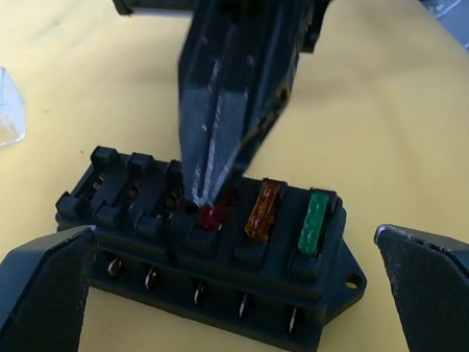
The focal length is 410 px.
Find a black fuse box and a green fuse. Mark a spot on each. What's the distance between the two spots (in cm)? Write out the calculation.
Black fuse box: at (271, 292), depth ≈ 12.1 cm
Green fuse: at (307, 243), depth ≈ 11.7 cm
Offset across the image ≈ 1.8 cm
Depth offset = 12.1 - 11.7 = 0.4 cm
Total distance = sqrt(offset across the image^2 + depth offset^2) = sqrt(1.8^2 + 0.4^2) = 1.8 cm
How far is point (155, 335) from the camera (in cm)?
13.6
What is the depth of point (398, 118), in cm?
18.3
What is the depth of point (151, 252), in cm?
13.1
